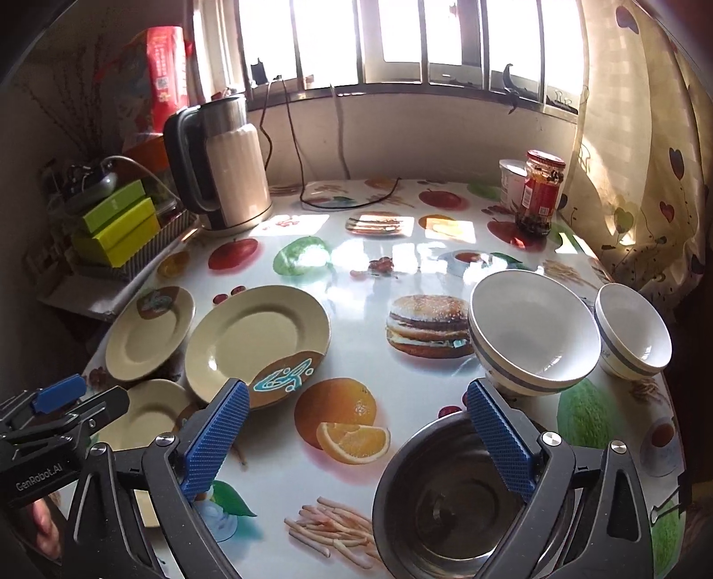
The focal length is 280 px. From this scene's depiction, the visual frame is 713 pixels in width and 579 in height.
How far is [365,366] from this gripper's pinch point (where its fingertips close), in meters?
0.103

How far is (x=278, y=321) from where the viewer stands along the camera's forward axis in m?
0.264

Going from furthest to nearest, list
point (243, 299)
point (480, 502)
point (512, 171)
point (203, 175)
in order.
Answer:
point (512, 171)
point (203, 175)
point (243, 299)
point (480, 502)

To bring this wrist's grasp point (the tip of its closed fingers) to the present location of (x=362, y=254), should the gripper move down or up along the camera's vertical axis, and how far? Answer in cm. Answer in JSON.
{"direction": "up", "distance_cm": 9.8}

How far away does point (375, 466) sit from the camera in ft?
0.555

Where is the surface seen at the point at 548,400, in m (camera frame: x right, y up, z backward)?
(0.167, -0.084, -0.184)

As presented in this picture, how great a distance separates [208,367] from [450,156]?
1.981ft

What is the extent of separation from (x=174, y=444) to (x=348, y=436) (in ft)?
0.477

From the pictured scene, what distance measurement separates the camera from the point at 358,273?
32.3 centimetres

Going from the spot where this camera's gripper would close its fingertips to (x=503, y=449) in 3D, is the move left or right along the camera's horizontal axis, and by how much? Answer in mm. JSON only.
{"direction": "right", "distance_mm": 48}

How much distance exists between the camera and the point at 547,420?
6.73 inches

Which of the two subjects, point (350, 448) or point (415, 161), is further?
point (415, 161)

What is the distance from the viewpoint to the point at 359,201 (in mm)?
478

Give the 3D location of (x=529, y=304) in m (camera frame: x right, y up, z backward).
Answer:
(0.143, -0.001, -0.195)

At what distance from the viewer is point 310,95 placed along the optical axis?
483 mm

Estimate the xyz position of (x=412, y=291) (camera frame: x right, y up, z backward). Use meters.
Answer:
(0.061, 0.013, -0.295)

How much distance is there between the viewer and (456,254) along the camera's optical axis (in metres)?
0.340

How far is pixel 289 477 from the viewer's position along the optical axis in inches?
6.49

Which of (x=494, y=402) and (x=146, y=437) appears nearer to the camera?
(x=494, y=402)

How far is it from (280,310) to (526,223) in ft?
1.256

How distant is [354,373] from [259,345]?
0.307ft

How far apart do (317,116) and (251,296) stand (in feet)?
1.573

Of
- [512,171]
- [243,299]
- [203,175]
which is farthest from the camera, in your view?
[512,171]

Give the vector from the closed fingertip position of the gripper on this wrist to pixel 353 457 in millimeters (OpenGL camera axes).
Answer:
(-3, -75, -46)

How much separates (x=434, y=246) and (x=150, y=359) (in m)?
0.379

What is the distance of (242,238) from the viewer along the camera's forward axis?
0.412 m

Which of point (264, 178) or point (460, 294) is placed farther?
point (264, 178)
